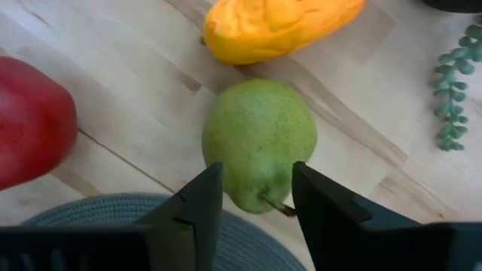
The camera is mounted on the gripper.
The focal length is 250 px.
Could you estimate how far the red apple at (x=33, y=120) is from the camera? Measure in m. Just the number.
0.135
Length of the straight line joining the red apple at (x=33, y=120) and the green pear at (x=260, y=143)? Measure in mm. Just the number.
126
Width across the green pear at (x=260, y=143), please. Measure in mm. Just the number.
66
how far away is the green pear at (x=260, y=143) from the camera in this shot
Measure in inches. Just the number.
5.3
